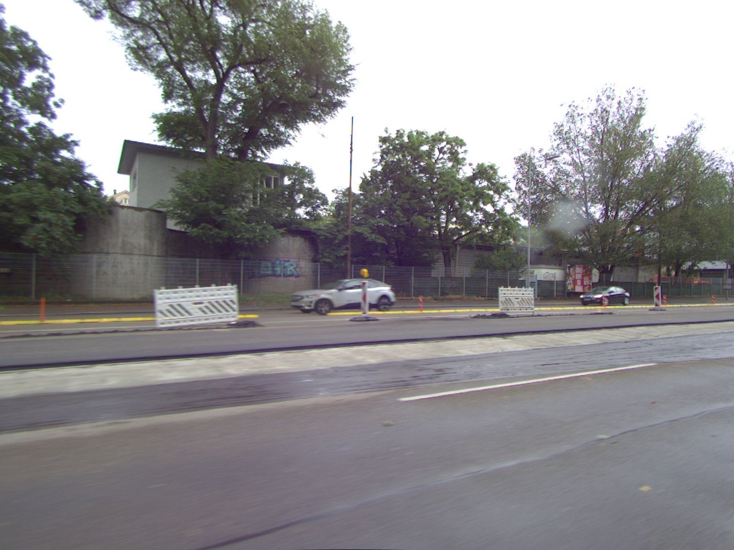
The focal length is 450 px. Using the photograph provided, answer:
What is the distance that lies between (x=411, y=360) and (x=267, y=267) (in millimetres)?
21455

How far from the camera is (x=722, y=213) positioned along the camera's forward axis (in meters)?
41.3

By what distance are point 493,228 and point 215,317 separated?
1030 inches

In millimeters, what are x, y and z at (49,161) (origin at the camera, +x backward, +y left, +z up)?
(-24825, 17793, 6135)

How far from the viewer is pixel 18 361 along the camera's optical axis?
6.81 metres

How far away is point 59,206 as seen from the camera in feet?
67.4

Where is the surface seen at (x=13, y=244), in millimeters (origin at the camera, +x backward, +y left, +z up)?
(-22976, 18435, 1533)

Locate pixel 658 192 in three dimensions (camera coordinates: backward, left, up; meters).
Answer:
(-42.10, -26.48, 7.23)

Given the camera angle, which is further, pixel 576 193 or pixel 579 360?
pixel 576 193

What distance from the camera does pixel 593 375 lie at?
288 inches

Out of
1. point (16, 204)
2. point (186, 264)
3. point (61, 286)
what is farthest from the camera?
point (186, 264)

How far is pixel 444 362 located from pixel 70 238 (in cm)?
2177

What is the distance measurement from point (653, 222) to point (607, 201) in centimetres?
627

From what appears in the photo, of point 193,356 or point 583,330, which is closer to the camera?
point 193,356

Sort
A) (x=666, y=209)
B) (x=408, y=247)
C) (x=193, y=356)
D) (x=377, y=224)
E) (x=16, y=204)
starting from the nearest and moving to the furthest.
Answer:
1. (x=193, y=356)
2. (x=16, y=204)
3. (x=377, y=224)
4. (x=408, y=247)
5. (x=666, y=209)

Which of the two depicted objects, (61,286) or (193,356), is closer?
(193,356)

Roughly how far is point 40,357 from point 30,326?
15.4ft

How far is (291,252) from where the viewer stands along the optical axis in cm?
2881

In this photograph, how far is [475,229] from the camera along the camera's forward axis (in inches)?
1504

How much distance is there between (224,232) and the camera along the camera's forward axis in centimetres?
2549

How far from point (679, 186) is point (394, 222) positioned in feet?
92.6

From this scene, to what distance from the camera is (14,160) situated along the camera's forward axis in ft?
69.1

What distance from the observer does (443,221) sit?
32.3 meters
